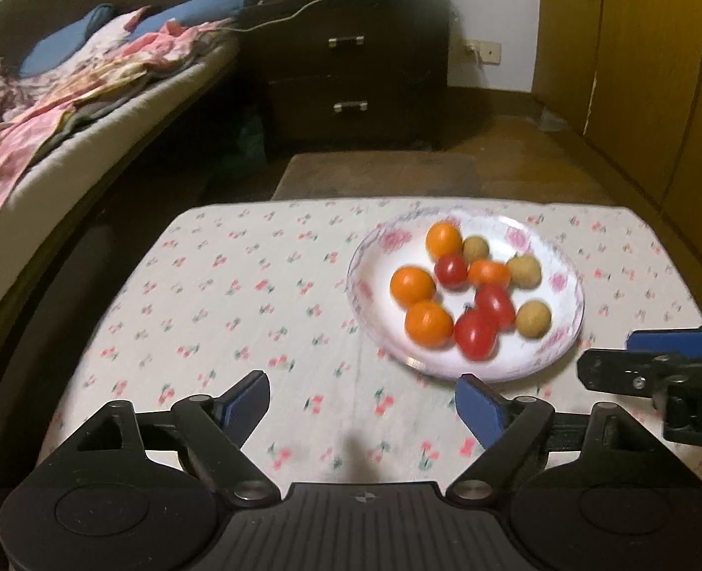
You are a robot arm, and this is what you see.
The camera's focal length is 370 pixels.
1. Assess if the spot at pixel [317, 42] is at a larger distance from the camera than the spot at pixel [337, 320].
yes
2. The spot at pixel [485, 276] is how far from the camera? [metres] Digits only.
0.276
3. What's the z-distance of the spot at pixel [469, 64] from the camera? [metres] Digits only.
1.199
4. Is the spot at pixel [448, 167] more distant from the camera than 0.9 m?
no
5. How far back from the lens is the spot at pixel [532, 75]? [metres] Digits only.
1.193
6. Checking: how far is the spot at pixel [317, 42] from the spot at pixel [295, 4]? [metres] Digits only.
0.128
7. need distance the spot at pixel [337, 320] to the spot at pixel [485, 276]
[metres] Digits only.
0.121
